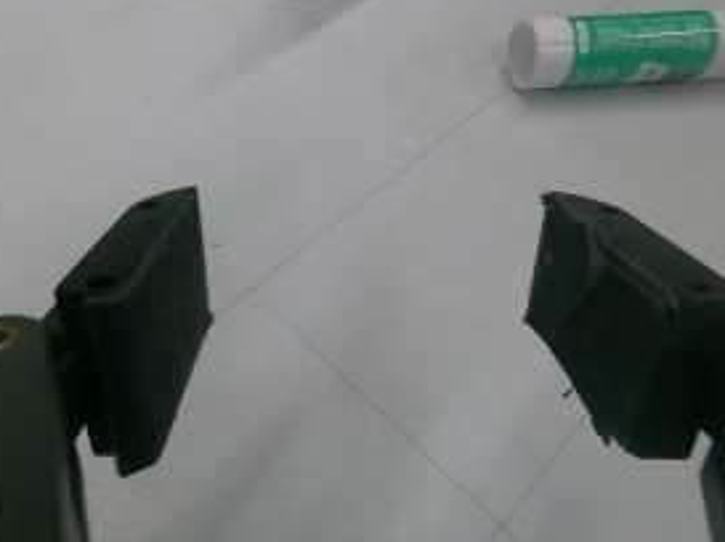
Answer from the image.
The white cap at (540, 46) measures 2 cm across.
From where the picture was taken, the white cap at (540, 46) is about 20 cm away.
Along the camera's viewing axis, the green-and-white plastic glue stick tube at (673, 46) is 21 cm out.
